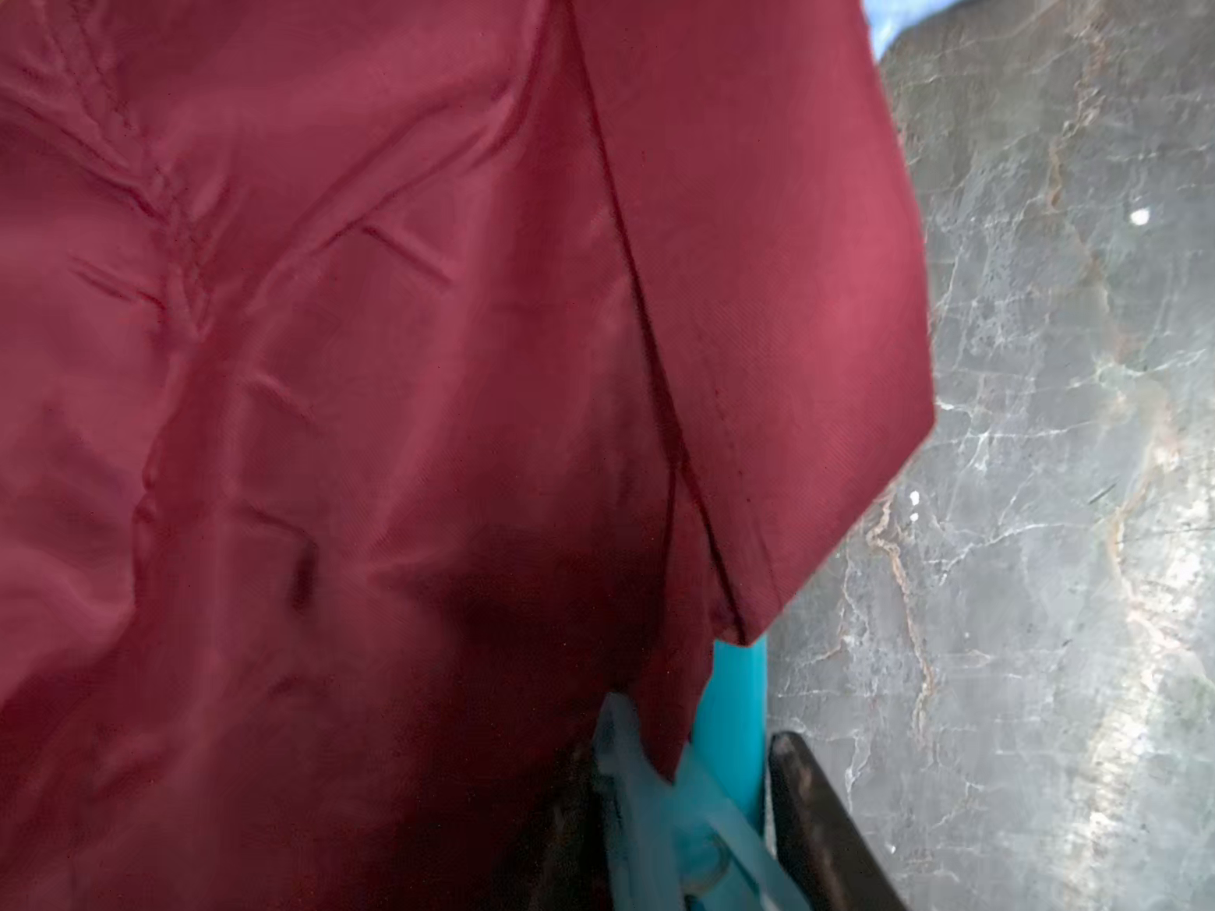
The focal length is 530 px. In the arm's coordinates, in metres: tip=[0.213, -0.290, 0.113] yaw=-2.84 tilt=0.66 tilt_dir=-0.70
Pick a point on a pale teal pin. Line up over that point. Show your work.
Pale teal pin: at (653, 819)
Going straight down, the gripper lands at: (685, 760)
Offset right in the image ≈ 0.005 m, ignoring height (the point only appears left of the landing spot because of the viewpoint)
Offset up in the image ≈ 0.003 m
Image right, in the arm's axes = (cos(yaw), sin(yaw)) = (cos(-2.84), sin(-2.84)) = (-0.955, -0.297)
Image up, in the arm's axes = (-sin(yaw), cos(yaw)) = (0.297, -0.955)
Move = offset right × image right + offset up × image up = 0.005 × (-0.955, -0.297) + 0.003 × (0.297, -0.955) = (-0.004, -0.004) m
Goal = tip + move = (0.213, -0.290) + (-0.004, -0.004) = (0.209, -0.294) m
Length of the move = √((-0.004)² + (-0.004)²) = 0.006 m
Already lined up (within 0.02 m)? 0.006 < 0.02, so yes
